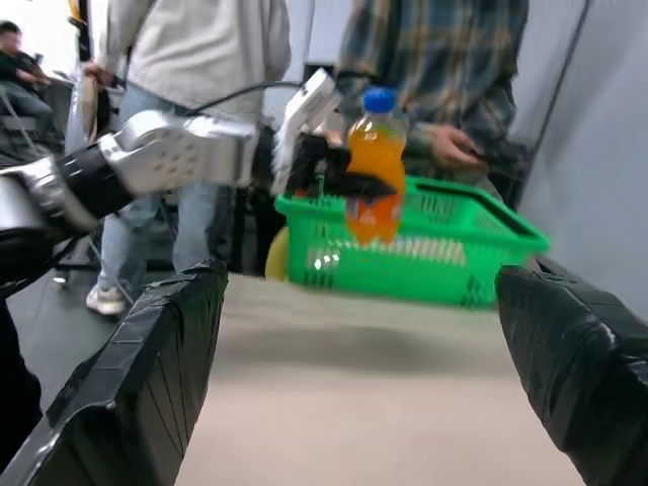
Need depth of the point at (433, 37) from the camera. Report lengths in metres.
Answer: 0.886 metres
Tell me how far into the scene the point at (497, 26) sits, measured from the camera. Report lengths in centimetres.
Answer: 88.1 centimetres
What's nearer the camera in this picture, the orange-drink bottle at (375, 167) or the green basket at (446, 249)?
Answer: The orange-drink bottle
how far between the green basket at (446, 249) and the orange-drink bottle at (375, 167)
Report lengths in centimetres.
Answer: 23.7 centimetres
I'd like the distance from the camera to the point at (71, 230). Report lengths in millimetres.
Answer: 334 millimetres
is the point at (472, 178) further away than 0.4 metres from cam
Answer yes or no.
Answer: Yes
